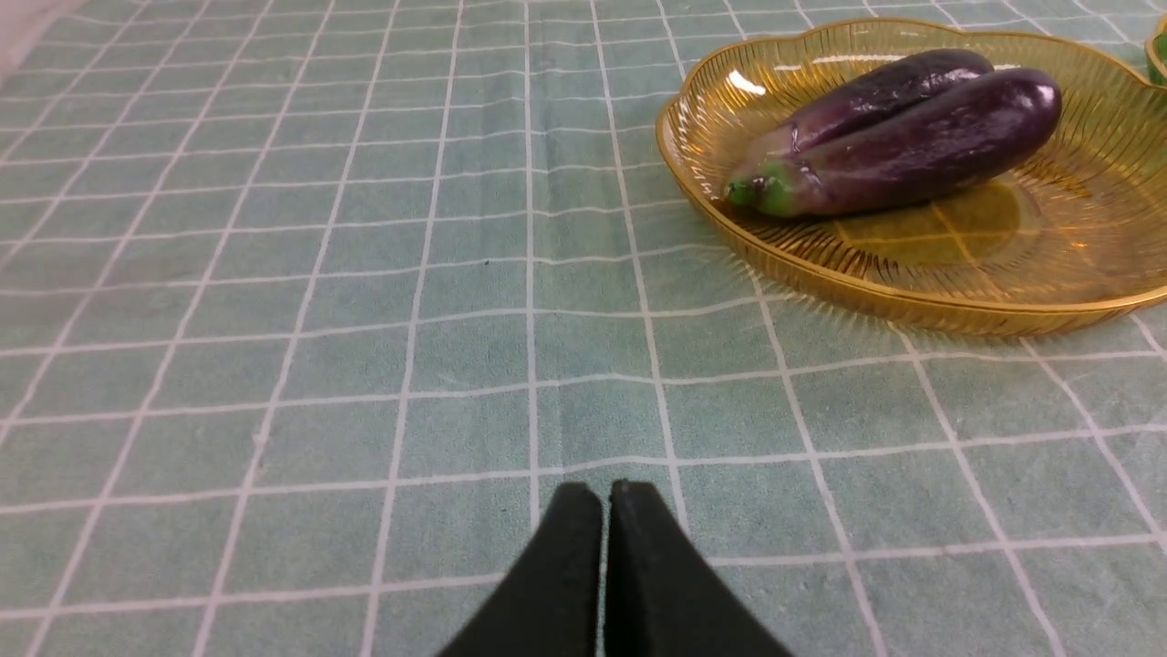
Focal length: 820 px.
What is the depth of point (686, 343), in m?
0.324
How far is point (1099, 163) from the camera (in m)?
0.406
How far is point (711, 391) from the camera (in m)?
0.303
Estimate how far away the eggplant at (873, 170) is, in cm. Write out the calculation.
Real size ~ 14.9 cm
Endpoints: (764, 213), (1062, 98)
Apparent size = sqrt((1062 - 764)**2 + (213 - 98)**2) = 319 px
Distance = focal length * real size / apparent size = 820 * 14.9 / 319 = 38.3 cm
